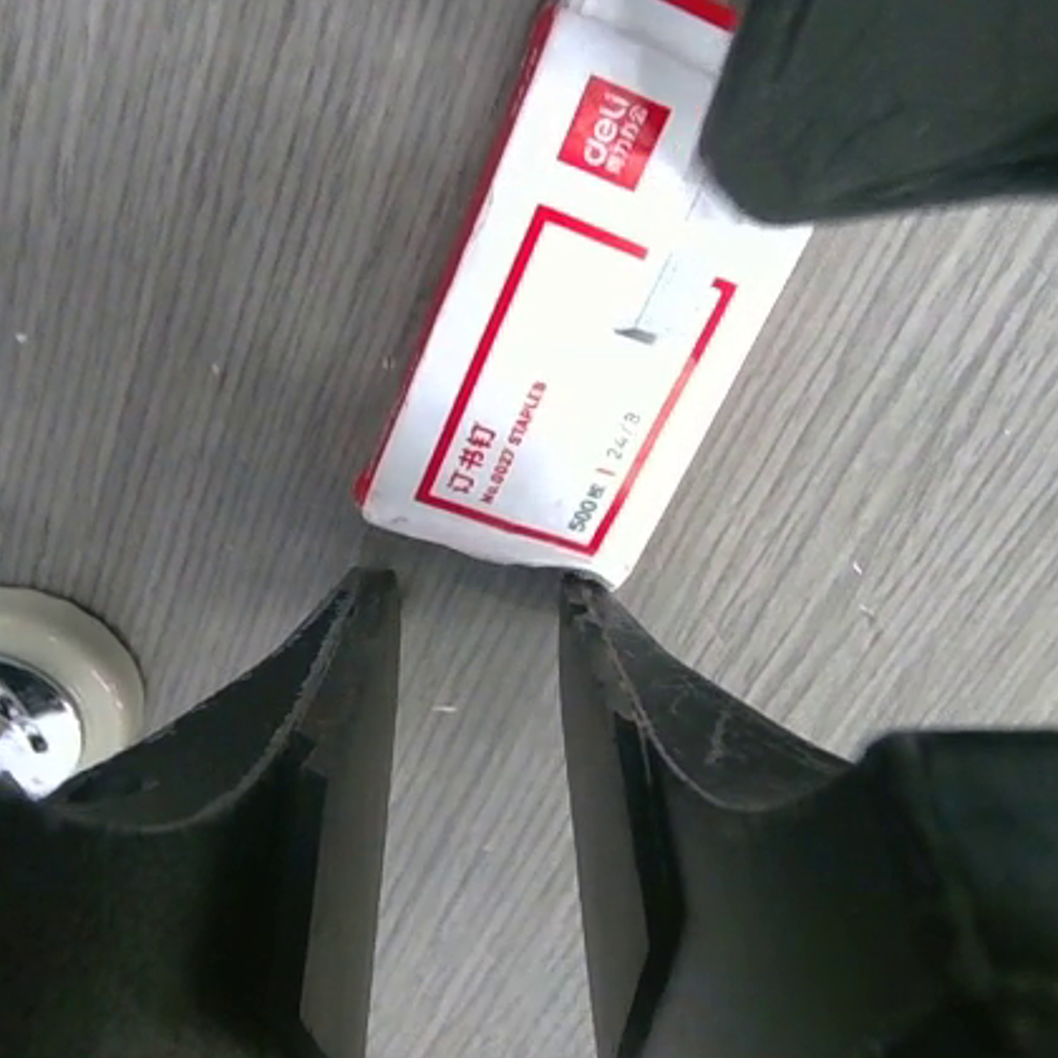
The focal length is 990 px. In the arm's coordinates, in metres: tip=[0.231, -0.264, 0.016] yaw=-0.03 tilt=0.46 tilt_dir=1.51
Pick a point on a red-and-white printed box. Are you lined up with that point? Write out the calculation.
Red-and-white printed box: at (613, 290)
Going straight down, the gripper lands at: (473, 583)
Error right in the picture ≈ 0.018 m
Error up in the picture ≈ 0.049 m
Picture right, in the arm's axes = (cos(yaw), sin(yaw)) = (cos(-0.03), sin(-0.03)) = (1.000, -0.030)
Picture up, in the arm's axes = (-sin(yaw), cos(yaw)) = (0.030, 1.000)
Move = error right · picture right + error up · picture up = 0.018 · (1.000, -0.030) + 0.049 · (0.030, 1.000) = (0.019, 0.048) m
Target = tip + move = (0.231, -0.264) + (0.019, 0.048) = (0.250, -0.216) m
Length of the move = √(0.019² + 0.048²) = 0.052 m
Lined up (within 0.02 m)? 0.052 ≥ 0.02, so no
